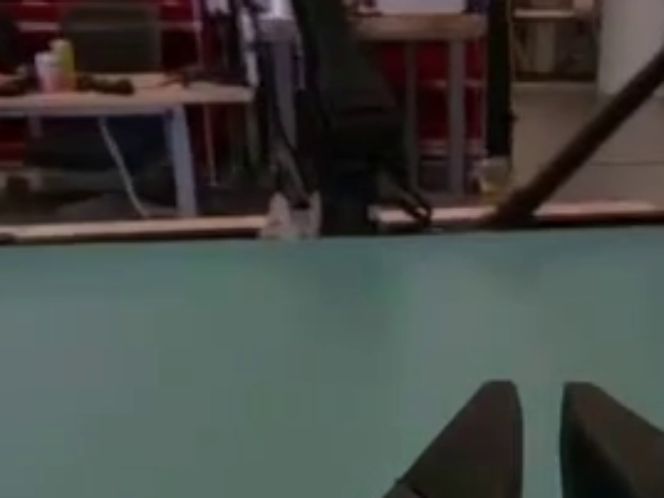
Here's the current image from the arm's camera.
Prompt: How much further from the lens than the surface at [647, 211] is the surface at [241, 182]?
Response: 276.9 centimeters.

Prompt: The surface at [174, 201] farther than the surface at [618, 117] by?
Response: 261.7 centimeters.

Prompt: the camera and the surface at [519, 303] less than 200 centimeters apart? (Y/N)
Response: Y.

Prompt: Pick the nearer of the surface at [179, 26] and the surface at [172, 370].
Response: The surface at [172, 370].

